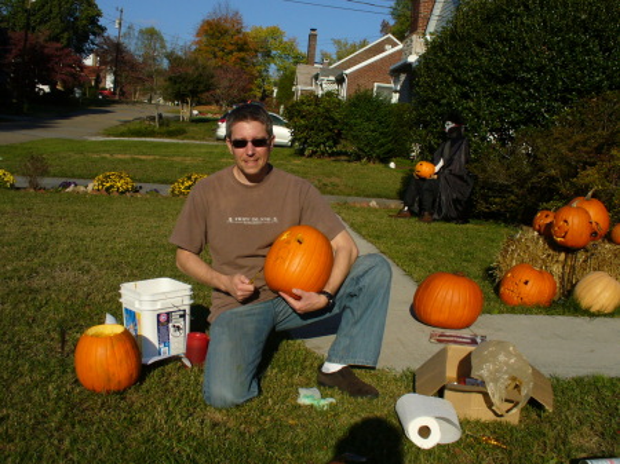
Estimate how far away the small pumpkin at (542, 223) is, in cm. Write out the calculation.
Edges: (549, 209), (539, 234)
Real span ≈ 24.5 cm
Apparent span = √((549 - 539)² + (234 - 209)²) = 27 px
Focal length ≈ 620 px
Distance from the camera = focal length × real span / apparent span = 620 × 24.5 / 27 = 562.6 cm
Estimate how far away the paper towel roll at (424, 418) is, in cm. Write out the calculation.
Edges: (399, 421), (459, 421)
Real span ≈ 30.1 cm
Apparent span = 459 - 399 = 60 px
Distance from the camera = focal length × real span / apparent span = 620 × 30.1 / 60 = 311.0 cm
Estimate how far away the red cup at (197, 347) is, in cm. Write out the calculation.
Edges: (198, 331), (194, 366)
Real span ≈ 21.5 cm
Apparent span = √((198 - 194)² + (366 - 331)²) = 35 px
Distance from the camera = focal length × real span / apparent span = 620 × 21.5 / 35 = 380.9 cm
